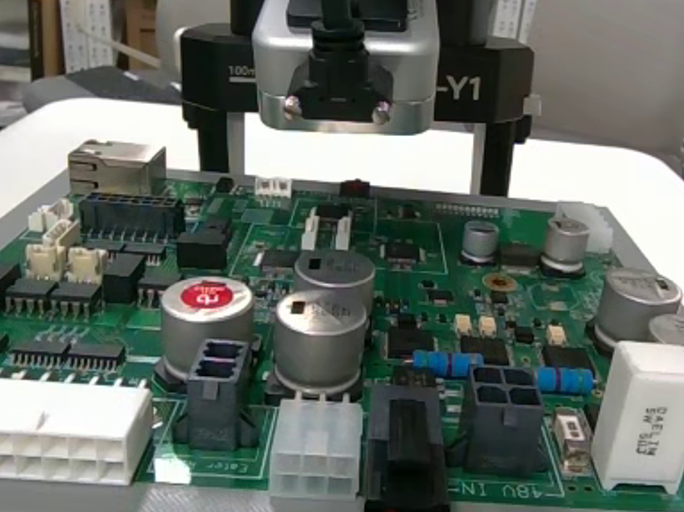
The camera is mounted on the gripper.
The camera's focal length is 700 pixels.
Input: I'm trying to figure out if the board or the white connector is closer to the camera. Which?
Output: the white connector
Input: What's the depth of the white relay block in this frame? No need to be exact.
Output: 5 in
Input: Could a parallel gripper set to 1 in close around the white connector? (yes/no)
Output: yes
